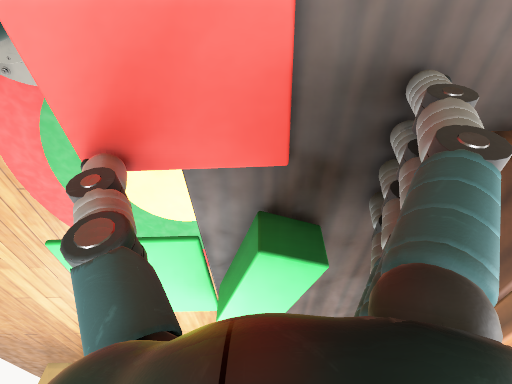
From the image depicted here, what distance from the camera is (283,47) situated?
0.11 m

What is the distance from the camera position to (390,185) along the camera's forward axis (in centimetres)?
13.0

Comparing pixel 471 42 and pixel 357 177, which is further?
pixel 357 177

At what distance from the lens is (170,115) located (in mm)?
127

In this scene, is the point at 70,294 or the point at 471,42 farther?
the point at 70,294

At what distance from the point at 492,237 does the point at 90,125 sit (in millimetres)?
151

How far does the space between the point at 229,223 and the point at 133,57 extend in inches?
4.35

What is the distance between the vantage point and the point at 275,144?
0.451ft

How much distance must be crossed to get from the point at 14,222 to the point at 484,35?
1846 millimetres

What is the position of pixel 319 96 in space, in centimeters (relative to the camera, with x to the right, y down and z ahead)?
(2.9, -4.4, 12.6)

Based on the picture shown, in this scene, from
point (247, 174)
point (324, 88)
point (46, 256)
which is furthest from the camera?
point (46, 256)

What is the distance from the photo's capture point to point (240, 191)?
16.5cm

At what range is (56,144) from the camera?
106.8 cm

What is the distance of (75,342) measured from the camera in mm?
2490

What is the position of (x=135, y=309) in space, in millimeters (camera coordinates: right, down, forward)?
(-33, 32, 75)

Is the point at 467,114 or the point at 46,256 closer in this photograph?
the point at 467,114

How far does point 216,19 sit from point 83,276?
99 millimetres

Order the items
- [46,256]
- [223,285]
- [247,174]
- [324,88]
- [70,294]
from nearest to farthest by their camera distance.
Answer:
[324,88] < [247,174] < [223,285] < [46,256] < [70,294]

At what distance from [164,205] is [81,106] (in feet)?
3.99

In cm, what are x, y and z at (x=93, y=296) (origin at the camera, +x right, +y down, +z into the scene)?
(-4.6, 3.0, 7.8)

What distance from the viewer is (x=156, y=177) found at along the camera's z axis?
117.1cm

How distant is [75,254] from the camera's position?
8.9cm

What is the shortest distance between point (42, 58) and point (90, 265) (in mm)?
87
